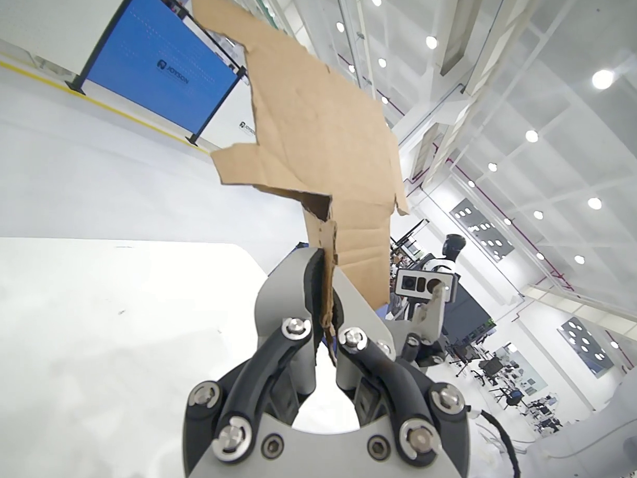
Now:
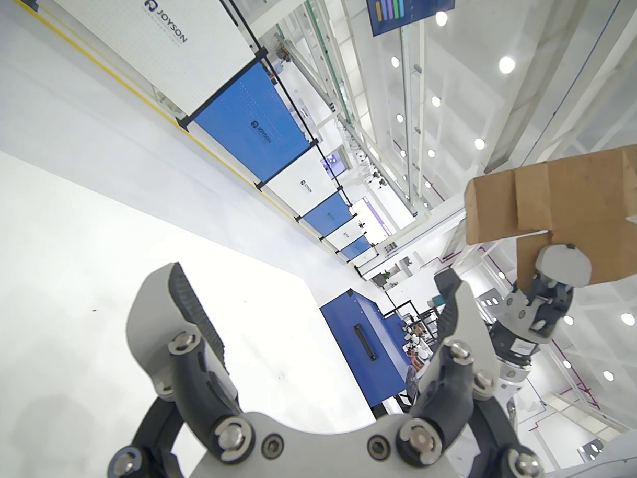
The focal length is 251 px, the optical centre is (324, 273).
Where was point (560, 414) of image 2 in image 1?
[538, 302]
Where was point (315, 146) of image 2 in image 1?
[244, 76]
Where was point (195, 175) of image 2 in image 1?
[105, 145]
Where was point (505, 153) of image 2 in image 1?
[459, 48]
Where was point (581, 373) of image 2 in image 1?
[554, 262]
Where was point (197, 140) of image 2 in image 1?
[100, 103]
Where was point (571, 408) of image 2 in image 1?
[547, 294]
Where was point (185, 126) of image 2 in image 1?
[79, 89]
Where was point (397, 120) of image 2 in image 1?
[338, 30]
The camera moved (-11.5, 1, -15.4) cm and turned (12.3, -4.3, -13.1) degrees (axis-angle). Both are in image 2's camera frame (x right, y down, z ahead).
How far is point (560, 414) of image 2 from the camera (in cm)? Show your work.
Match in image 1: (538, 302)
Lens distortion: too large to triangulate
Depth ≈ 504.4 cm
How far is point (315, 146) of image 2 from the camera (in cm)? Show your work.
Match in image 1: (244, 76)
Lens distortion: too large to triangulate
Depth ≈ 370.6 cm
